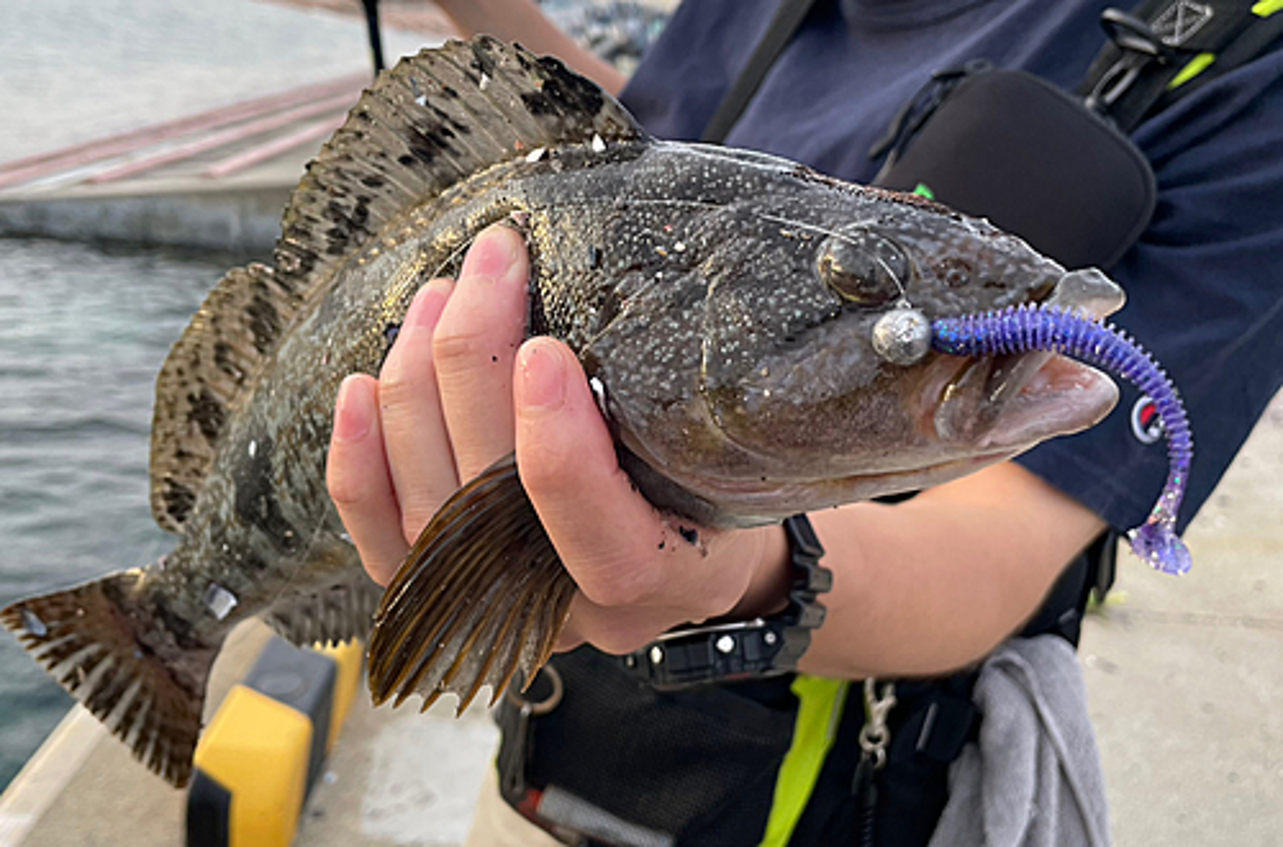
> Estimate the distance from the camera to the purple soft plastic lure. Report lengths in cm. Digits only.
20.1
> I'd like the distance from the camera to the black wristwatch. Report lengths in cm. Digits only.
29.3
